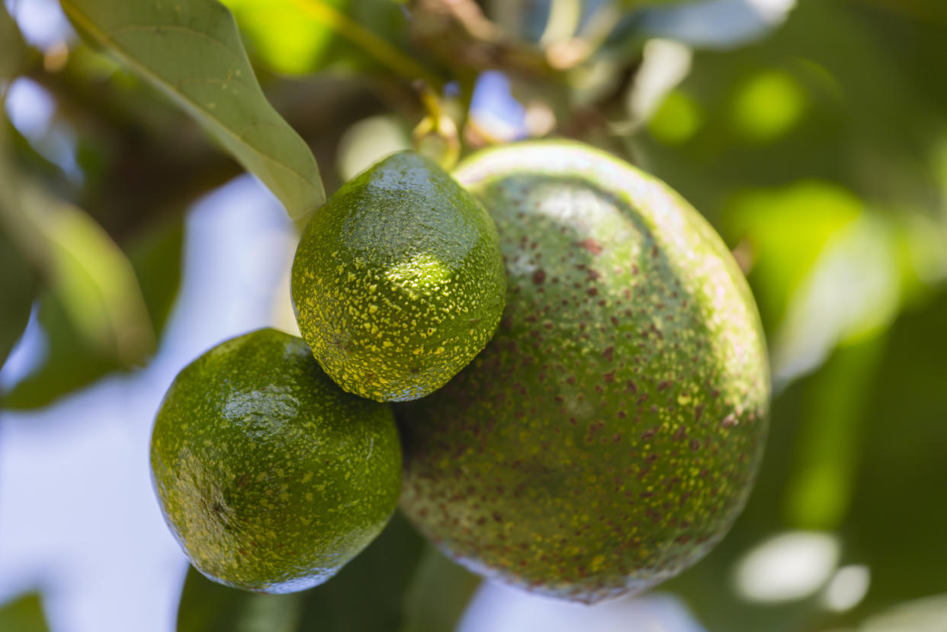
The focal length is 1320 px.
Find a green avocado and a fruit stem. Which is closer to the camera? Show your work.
Green avocado: at (593, 385), depth ~ 27.8 cm
Fruit stem: at (437, 130), depth ~ 32.4 cm
Depths: 27.8 < 32.4
Closer: green avocado
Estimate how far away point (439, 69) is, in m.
0.347
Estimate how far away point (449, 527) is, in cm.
29.5
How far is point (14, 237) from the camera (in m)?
0.374
